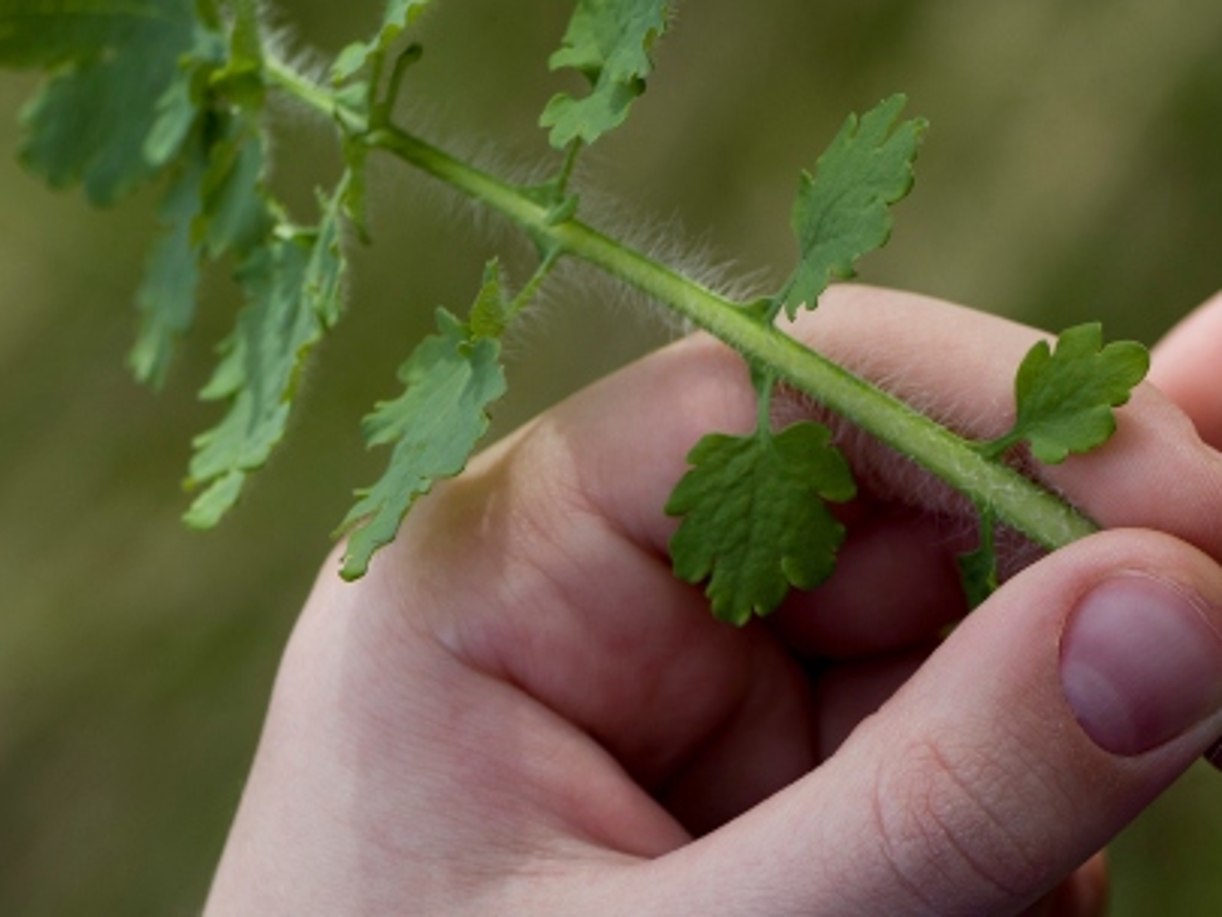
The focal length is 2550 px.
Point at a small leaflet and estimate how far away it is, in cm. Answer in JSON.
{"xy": [267, 360], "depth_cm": 25.0}
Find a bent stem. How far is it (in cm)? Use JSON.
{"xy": [888, 426], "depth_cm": 23.1}
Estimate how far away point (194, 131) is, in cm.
25.4
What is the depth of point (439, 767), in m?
0.247
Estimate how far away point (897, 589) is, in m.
0.281
